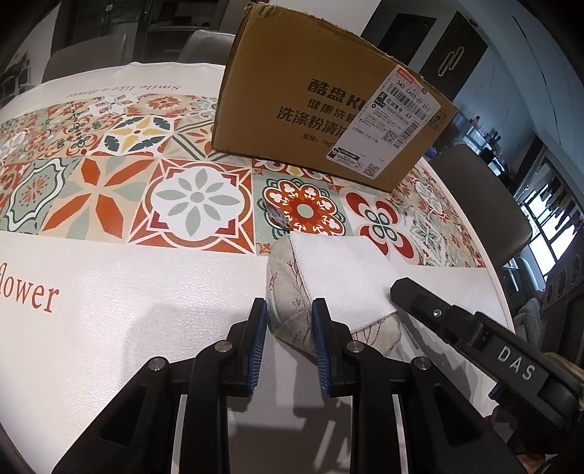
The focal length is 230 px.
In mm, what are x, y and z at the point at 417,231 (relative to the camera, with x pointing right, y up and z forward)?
(161, 21, 250)

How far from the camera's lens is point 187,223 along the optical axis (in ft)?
0.473

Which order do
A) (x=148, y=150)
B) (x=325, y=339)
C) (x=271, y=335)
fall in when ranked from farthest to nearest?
(x=148, y=150), (x=271, y=335), (x=325, y=339)

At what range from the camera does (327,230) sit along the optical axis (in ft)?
0.617

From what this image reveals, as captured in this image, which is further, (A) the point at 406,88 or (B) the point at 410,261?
(B) the point at 410,261

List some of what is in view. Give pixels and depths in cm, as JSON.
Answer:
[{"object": "table", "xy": [109, 292], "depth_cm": 9.8}, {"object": "floral pouch", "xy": [288, 292], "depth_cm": 12.4}]

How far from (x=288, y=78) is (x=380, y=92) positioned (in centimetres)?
8.3

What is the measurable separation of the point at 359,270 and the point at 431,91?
19.2 centimetres

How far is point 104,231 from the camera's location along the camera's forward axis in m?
0.115

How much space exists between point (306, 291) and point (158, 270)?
0.293ft

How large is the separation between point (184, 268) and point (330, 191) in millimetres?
161

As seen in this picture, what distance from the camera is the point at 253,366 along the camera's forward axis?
0.071m

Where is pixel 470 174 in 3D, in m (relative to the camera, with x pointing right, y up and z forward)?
(0.482, 0.197, 0.428)

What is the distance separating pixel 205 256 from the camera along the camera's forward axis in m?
0.135

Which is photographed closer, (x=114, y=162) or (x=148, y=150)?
(x=114, y=162)

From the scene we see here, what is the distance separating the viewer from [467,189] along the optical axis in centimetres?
42.9

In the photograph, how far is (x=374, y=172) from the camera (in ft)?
0.789

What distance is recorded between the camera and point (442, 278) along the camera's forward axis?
218mm
